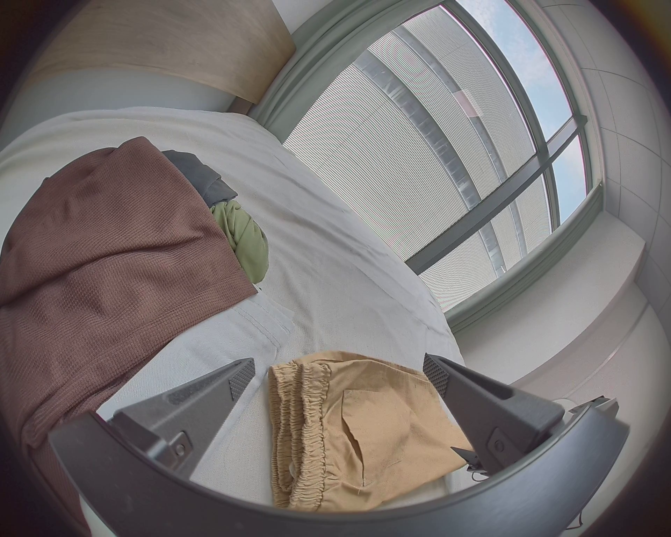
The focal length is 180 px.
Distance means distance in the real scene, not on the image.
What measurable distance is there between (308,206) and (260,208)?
230 millimetres

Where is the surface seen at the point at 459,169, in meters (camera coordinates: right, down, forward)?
(0.894, -0.718, 1.053)

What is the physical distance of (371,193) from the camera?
117.8 centimetres

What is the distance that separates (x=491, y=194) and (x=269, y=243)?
1.709 meters

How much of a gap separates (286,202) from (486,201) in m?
1.569

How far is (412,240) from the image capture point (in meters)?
1.410

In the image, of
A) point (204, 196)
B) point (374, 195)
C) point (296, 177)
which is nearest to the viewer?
point (204, 196)

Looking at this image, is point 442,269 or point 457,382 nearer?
point 457,382

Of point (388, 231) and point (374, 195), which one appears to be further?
point (388, 231)

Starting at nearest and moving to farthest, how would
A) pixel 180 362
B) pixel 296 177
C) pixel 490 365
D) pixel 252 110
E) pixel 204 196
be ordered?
1. pixel 180 362
2. pixel 204 196
3. pixel 296 177
4. pixel 252 110
5. pixel 490 365

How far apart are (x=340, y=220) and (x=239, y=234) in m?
0.550

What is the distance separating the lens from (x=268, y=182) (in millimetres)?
452

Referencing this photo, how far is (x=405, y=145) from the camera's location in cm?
98.1

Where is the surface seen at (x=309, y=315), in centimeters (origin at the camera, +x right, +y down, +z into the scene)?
(-4.3, 7.6, 28.8)

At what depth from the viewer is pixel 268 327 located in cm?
19.3

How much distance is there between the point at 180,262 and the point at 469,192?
65.83 inches

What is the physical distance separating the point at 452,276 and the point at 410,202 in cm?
81.1

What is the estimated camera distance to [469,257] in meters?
1.363

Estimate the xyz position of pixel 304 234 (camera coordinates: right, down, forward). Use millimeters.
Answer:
(-76, -83, 428)

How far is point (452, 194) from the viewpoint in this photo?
1.170 meters

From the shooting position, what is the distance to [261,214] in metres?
0.347

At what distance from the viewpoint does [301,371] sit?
0.157 meters
